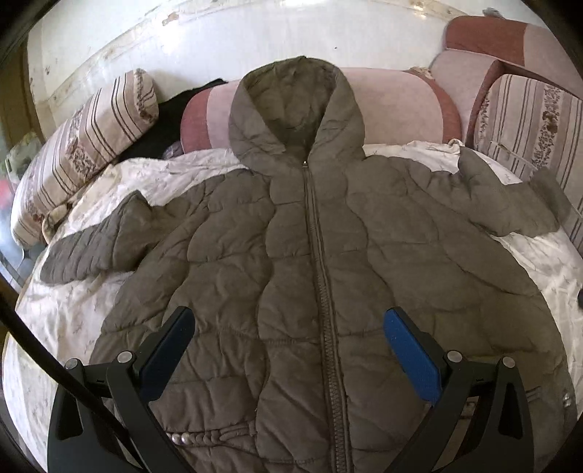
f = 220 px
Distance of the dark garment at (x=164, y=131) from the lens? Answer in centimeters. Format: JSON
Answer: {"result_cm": 52.9}
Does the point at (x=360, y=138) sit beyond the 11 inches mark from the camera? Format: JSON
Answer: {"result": true}
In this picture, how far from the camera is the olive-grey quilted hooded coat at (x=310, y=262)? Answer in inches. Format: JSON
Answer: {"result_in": 9.1}
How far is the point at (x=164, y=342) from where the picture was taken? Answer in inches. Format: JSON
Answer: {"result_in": 2.9}
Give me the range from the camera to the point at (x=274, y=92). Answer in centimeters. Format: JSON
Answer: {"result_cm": 39.6}
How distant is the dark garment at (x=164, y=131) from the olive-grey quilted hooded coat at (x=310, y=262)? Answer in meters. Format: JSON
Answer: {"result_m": 0.606}
